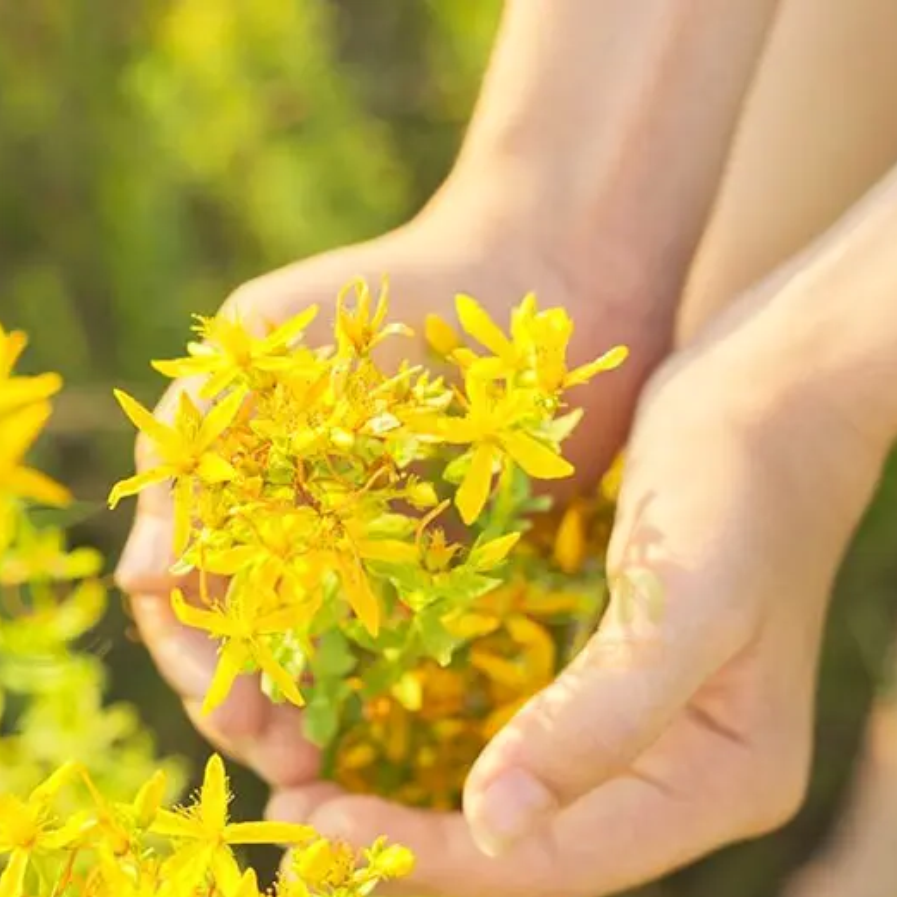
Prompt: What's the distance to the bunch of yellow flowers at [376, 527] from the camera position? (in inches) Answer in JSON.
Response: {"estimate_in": 18.2}

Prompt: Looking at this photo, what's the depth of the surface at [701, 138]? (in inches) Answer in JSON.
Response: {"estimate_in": 24.8}

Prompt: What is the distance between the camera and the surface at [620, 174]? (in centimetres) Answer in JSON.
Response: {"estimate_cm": 61.9}

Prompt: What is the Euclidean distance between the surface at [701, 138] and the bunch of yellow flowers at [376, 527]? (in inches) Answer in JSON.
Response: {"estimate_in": 8.5}

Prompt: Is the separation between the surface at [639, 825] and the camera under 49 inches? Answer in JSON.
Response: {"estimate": true}

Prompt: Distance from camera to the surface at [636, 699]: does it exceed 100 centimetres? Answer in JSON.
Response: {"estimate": false}

